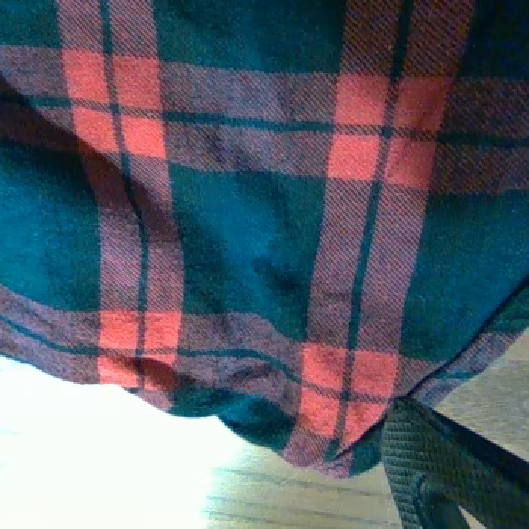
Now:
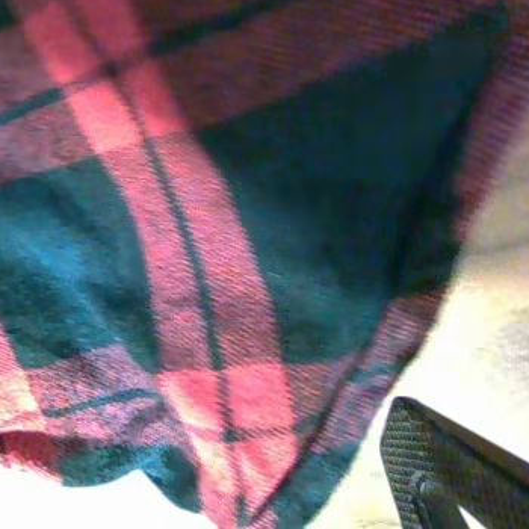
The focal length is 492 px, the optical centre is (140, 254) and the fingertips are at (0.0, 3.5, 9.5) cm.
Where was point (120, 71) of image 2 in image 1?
[392, 135]
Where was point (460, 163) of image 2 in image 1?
out of view
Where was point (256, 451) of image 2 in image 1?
[360, 410]
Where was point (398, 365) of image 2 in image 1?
[469, 375]
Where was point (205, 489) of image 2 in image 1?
[301, 431]
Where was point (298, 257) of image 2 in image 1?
[440, 290]
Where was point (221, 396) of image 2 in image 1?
[346, 368]
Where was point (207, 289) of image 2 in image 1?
[360, 292]
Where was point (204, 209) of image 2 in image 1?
[392, 240]
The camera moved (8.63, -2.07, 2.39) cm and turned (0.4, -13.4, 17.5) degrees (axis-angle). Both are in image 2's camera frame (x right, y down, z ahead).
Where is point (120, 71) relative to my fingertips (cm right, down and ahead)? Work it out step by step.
Match in image 1: (392, 135)
Lens distortion: small
With the camera's turn undone = (392, 135) rotated by (-0.4, 13.4, -17.5) degrees = (499, 20)
Disparity in x = 499 - 120 = 379 px
Pixels from centre = 499 - 140 = 359 px
Depth = (focal length * move right - pixels from centre * move ahead) / disparity = (492 * 8.63 - 359 * 2.39) / 379 = (4245.96 - 858.01) / 379 = 3387.95 / 379 = 8.9 cm
Right of the camera = (x - centre x) * depth / focal length = (120 - 140) * 8.9 / 492 = -0.4 cm
Down from the camera = (y - centre y) * depth / focal length = (71 - 254) * 8.9 / 492 = -3.3 cm
From the fingertips = (right, down, depth) - fingertips = (-0.4, -3.3, 8.9) - (0.0, 3.5, 9.5) = (-0.4, -6.8, -0.6) cm
If I closed now, would that point be between the fingertips? no
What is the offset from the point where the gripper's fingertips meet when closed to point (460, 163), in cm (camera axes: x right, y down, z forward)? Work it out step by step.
Match in image 1: out of view, so can't triangulate
Depth by eye: about 7.9 cm
Right of the camera = (x - centre x) * depth / focal length = (460 - 140) * 7.9 / 492 = 5.1 cm
Down from the camera = (y - centre y) * depth / focal length = (163 - 254) * 7.9 / 492 = -1.5 cm
From the fingertips = (right, down, depth) - fingertips = (5.1, -1.5, 7.9) - (0.0, 3.5, 9.5) = (5.1, -5.0, -1.6) cm
If I closed now, would that point be between the fingertips? no
